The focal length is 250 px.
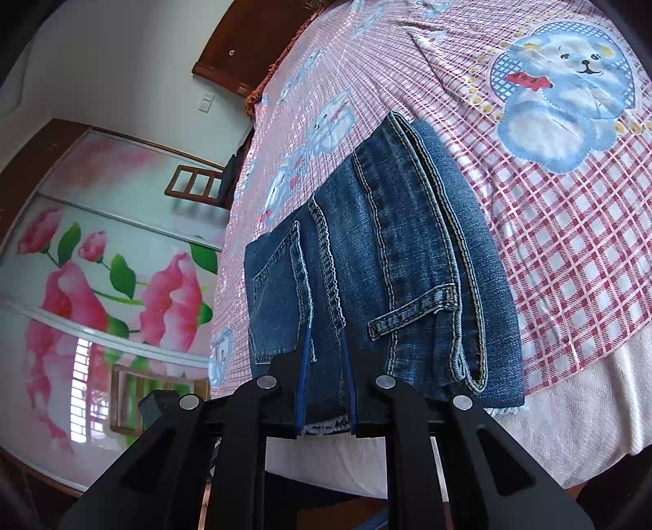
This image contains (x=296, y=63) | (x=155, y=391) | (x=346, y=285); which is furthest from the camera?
(x=296, y=63)

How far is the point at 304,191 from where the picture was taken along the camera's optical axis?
1.167 ft

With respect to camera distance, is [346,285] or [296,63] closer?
[346,285]

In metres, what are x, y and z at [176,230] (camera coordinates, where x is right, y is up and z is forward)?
(-1.059, 0.290, 1.527)

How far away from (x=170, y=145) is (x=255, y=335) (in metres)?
2.35

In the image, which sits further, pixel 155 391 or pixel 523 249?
pixel 155 391

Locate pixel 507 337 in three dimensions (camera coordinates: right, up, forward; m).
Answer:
(0.083, -0.030, 0.092)

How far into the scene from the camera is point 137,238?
1323 millimetres

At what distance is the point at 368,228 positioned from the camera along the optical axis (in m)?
0.16

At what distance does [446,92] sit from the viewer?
0.545ft

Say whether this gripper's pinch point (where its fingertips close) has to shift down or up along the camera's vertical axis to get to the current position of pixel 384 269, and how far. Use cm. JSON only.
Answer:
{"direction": "up", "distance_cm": 3.8}

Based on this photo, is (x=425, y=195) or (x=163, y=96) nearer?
(x=425, y=195)

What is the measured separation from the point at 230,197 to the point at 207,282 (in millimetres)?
580

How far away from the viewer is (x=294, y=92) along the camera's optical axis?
2.327 feet

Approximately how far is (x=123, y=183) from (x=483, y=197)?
216.2 cm

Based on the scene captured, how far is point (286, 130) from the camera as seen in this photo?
0.57m

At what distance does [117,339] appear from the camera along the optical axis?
1005mm

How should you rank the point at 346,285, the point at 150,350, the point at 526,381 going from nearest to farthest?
the point at 526,381 < the point at 346,285 < the point at 150,350

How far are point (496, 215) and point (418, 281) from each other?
0.204ft

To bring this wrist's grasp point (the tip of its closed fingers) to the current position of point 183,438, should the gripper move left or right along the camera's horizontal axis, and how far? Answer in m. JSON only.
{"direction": "left", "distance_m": 0.041}

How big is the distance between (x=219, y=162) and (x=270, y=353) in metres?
2.31

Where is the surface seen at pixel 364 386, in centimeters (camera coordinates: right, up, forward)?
(1.3, -3.8, 7.8)

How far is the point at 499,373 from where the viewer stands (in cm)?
8.9

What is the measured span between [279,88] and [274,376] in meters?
1.20

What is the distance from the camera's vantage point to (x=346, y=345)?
0.329 ft

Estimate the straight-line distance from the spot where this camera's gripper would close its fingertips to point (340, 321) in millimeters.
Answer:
38

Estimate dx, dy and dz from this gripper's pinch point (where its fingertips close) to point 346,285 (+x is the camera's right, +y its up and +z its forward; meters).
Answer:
(0.012, 0.027, 0.039)
